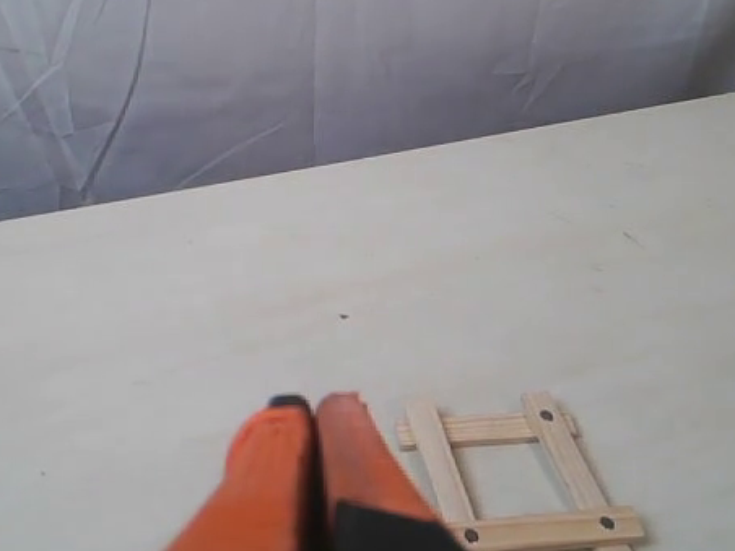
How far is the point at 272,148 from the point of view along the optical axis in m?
0.840

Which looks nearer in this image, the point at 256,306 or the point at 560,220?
the point at 256,306

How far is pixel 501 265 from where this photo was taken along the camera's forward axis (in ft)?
2.101

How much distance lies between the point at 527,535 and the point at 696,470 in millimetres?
122

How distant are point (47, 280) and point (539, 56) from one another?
582mm

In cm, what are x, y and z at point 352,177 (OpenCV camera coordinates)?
(-1.4, -8.9, 72.3)

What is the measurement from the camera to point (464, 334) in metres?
0.574

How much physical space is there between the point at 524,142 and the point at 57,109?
45.0 centimetres

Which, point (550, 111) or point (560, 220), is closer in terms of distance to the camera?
point (560, 220)

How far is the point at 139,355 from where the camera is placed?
1.730 feet

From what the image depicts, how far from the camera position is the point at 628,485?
1.592ft

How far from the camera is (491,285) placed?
0.619 meters

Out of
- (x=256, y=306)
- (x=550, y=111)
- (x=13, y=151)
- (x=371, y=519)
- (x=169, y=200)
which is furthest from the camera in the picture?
(x=550, y=111)

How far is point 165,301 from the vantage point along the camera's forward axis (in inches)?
22.47

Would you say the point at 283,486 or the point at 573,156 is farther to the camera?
the point at 573,156

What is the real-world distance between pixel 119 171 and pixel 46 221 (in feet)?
0.558

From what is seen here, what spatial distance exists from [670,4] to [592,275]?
0.427 metres

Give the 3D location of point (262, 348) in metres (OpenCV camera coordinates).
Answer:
(-0.071, 0.050, 0.543)

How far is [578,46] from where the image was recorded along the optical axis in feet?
2.947

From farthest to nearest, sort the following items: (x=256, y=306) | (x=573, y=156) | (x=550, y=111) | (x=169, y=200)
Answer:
(x=550, y=111) → (x=573, y=156) → (x=169, y=200) → (x=256, y=306)

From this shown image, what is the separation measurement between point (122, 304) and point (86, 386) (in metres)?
0.079

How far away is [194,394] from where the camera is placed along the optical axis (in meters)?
0.505

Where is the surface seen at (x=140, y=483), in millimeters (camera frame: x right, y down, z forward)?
(-128, 117, 451)
